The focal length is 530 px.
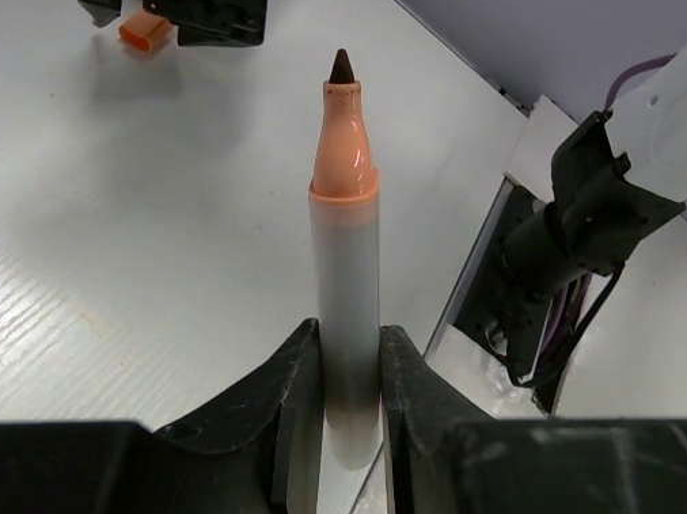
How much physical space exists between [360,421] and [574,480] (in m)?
0.051

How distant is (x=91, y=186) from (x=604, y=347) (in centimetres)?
43.2

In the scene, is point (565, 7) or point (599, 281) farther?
point (565, 7)

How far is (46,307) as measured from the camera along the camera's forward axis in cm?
27.0

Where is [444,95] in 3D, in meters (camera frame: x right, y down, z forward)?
(0.105, -0.167, 0.549)

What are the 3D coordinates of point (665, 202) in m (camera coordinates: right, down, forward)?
(0.205, -0.035, 0.326)

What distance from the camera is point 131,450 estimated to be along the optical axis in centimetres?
3.4

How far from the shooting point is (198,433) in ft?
0.246

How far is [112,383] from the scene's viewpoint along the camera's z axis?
0.266m

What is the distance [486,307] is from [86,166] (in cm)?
29.3

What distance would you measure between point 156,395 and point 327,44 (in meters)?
0.356

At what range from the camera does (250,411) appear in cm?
8.5

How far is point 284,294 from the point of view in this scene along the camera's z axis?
0.338m

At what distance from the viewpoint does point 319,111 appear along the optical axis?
1.452 ft

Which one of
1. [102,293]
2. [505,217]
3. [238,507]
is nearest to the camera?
[238,507]

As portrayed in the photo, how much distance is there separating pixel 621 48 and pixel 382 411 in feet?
2.108

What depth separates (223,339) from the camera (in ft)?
0.999

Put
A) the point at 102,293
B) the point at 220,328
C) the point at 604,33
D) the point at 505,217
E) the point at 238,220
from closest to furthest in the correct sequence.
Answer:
the point at 102,293 < the point at 220,328 < the point at 238,220 < the point at 505,217 < the point at 604,33

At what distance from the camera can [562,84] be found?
2.092 feet

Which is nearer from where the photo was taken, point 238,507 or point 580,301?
point 238,507

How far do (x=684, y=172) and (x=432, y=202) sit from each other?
19.4 cm

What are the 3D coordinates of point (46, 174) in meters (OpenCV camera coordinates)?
(-0.165, -0.046, 0.305)

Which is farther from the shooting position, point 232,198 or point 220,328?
point 232,198
